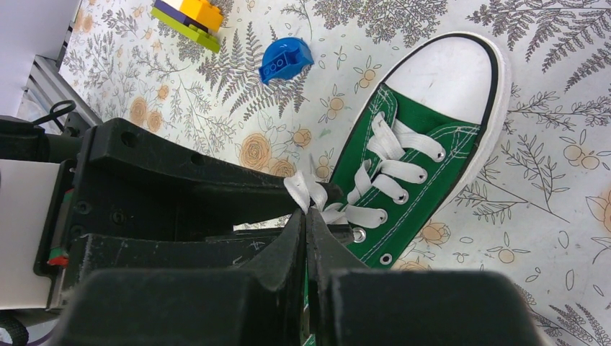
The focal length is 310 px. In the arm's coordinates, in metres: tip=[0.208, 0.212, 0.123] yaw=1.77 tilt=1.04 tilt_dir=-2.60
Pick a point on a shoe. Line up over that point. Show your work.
Shoe: at (423, 138)
Spot straight below the gripper: (344, 211)
Error right in the picture ≈ 0.043 m
Error up in the picture ≈ 0.043 m
Picture right, in the arm's axes = (cos(yaw), sin(yaw)) = (cos(1.77), sin(1.77)) = (-0.198, 0.980)
Picture up, in the arm's axes = (-sin(yaw), cos(yaw)) = (-0.980, -0.198)
Move = error right × picture right + error up × picture up = 0.043 × (-0.198, 0.980) + 0.043 × (-0.980, -0.198) = (-0.051, 0.034) m
Goal = tip + move = (0.208, 0.212) + (-0.051, 0.034) = (0.157, 0.246) m
Length of the move = √((-0.051)² + 0.034²) = 0.061 m
Lined up to begin with (within 0.02 m)? 0.061 ≥ 0.02, so no
